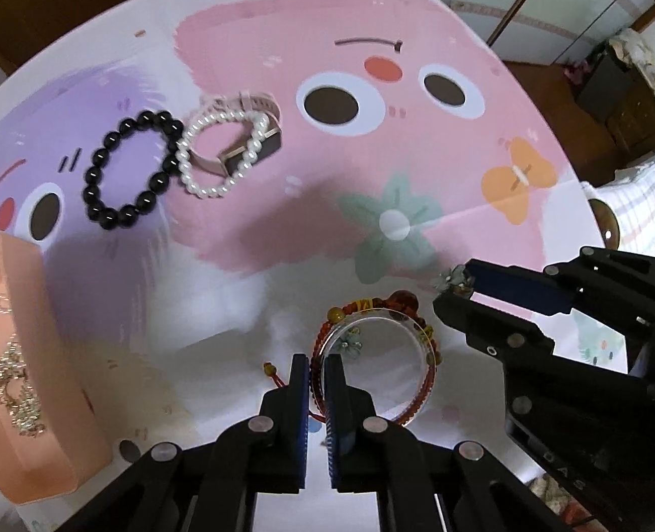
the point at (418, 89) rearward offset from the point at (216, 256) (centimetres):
4.7
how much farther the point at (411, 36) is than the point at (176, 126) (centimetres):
6.2
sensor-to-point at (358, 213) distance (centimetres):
19.4
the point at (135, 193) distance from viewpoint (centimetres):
17.7
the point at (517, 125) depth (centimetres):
23.5
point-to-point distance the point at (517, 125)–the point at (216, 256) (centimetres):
28.7
